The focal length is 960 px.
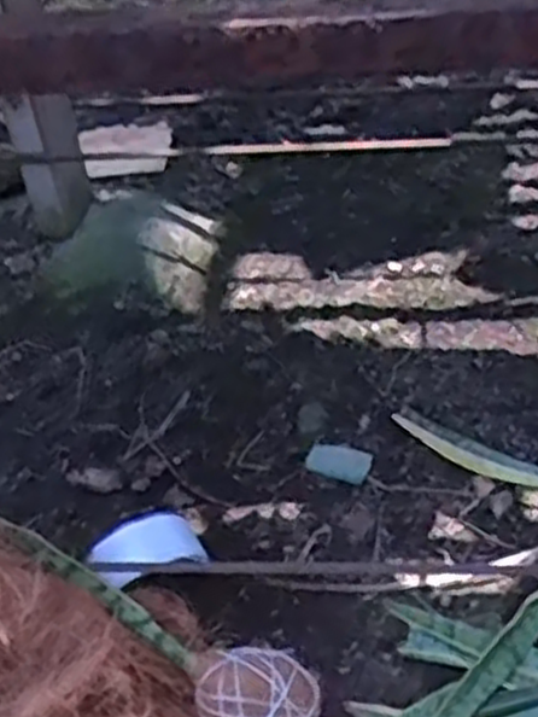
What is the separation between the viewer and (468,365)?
0.919 metres

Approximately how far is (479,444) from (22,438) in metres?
0.424

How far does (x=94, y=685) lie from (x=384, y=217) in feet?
2.254

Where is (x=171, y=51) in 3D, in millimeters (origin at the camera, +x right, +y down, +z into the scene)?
(-34, -110, 364)

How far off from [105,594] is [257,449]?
0.903 ft

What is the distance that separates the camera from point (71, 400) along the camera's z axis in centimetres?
94.0

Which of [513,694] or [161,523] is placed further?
[161,523]

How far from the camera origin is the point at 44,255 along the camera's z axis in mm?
1037

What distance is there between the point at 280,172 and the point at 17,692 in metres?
0.762

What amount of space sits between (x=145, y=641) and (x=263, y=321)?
0.442m

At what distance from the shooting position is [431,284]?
3.286 ft

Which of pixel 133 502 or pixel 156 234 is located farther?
pixel 156 234

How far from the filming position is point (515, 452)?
81.9 centimetres

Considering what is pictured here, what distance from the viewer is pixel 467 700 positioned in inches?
25.09

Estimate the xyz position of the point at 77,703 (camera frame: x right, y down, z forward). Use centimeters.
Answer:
(-11.4, 20.4, 56.1)

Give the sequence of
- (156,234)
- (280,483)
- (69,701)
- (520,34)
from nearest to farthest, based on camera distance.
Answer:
(520,34) < (69,701) < (280,483) < (156,234)

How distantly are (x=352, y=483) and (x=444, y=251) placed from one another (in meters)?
0.335

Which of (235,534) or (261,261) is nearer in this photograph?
(235,534)

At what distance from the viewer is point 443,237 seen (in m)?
1.071

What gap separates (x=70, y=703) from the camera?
1.838 ft

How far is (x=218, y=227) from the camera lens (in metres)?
1.128

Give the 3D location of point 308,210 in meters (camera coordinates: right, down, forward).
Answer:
(0.046, -0.168, 1.133)

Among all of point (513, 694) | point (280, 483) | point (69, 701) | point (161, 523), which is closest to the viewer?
point (69, 701)
